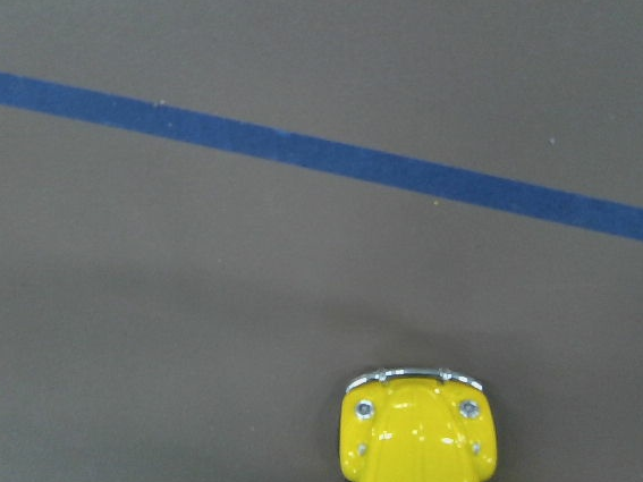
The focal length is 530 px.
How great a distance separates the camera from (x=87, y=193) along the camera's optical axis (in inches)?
6.53

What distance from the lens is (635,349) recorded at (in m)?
0.166

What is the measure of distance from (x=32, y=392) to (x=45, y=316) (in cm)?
2.9

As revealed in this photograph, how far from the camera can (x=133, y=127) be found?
16.1cm

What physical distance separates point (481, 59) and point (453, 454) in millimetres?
112

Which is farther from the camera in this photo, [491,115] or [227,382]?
[227,382]

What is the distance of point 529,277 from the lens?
0.534 feet

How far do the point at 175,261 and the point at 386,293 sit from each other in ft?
0.222

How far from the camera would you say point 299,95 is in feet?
0.514

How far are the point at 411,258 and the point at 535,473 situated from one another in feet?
0.280

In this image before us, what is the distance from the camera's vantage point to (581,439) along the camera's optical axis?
17.2 centimetres

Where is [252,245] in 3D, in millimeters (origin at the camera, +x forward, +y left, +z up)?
(166, 22, -1)

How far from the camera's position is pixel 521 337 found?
0.546ft

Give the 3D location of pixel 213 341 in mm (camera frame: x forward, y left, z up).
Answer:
(173, 35, -33)

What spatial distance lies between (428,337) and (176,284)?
0.270 feet

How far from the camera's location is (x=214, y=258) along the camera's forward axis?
0.548 feet

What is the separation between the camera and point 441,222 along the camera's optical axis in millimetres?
161

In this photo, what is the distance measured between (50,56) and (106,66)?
0.057ft

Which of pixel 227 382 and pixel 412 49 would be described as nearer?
pixel 412 49

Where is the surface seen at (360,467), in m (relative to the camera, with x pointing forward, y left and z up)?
(0.149, -0.011, -0.064)
